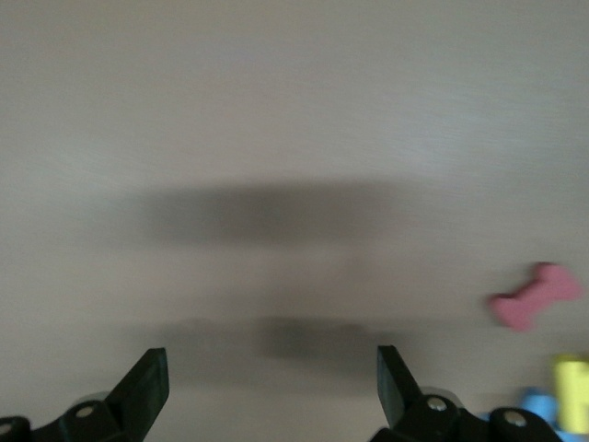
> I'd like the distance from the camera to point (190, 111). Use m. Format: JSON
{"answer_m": 0.179}
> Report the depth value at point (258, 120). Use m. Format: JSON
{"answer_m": 0.174}
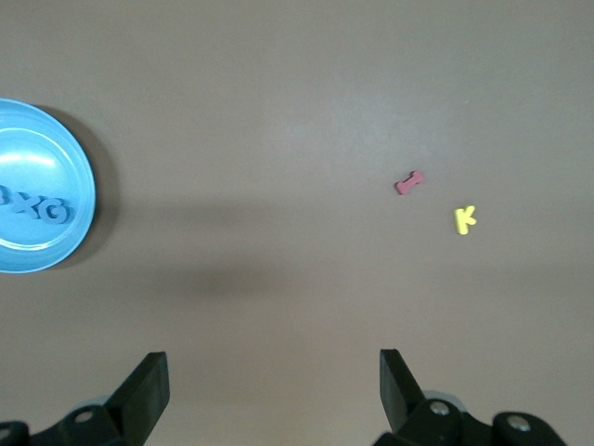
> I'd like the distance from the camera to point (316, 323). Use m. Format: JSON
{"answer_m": 0.462}
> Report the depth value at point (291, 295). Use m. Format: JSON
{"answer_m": 0.456}
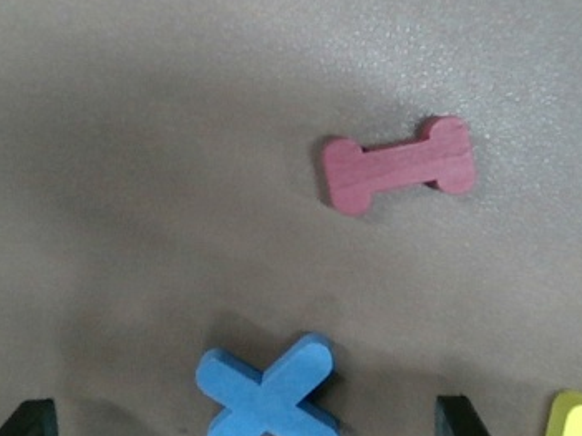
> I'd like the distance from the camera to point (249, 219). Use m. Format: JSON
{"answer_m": 0.148}
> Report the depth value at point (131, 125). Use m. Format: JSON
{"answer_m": 0.144}
